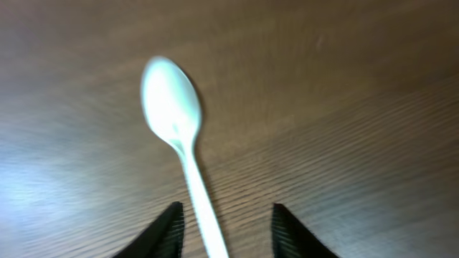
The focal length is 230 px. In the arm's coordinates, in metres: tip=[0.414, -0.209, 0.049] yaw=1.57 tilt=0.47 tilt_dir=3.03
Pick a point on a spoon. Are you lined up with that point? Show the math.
Spoon: at (169, 97)
Where the gripper would land: (222, 182)
Offset right in the image: about -0.037 m
Offset up in the image: about 0.058 m
Image right, in the arm's axes = (cos(yaw), sin(yaw)) = (cos(1.57), sin(1.57)) = (0.001, 1.000)
Image up, in the arm's axes = (-sin(yaw), cos(yaw)) = (-1.000, 0.001)
Move = offset right * image right + offset up * image up = -0.037 * (0.001, 1.000) + 0.058 * (-1.000, 0.001) = (-0.058, -0.037) m
Goal = tip + move = (0.414, -0.209) + (-0.058, -0.037) = (0.356, -0.246) m
Length of the move = sqrt((-0.058)^2 + (-0.037)^2) = 0.069 m
Lined up (within 0.02 m)? 0.069 >= 0.02, so no
